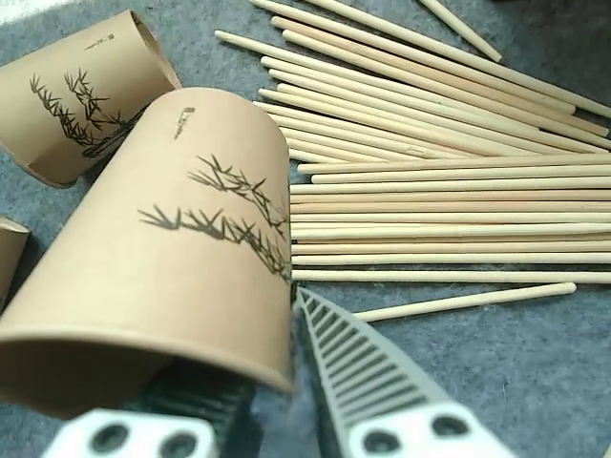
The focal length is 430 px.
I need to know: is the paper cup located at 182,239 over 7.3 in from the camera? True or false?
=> false
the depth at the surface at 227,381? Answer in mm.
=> It's 94 mm away.
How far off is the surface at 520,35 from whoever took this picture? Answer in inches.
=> Depth: 9.2 in.
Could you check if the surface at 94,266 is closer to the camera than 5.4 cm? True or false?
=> false
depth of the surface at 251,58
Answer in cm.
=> Close to 26.2 cm.
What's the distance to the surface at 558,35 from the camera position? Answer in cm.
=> Approximately 22.9 cm.
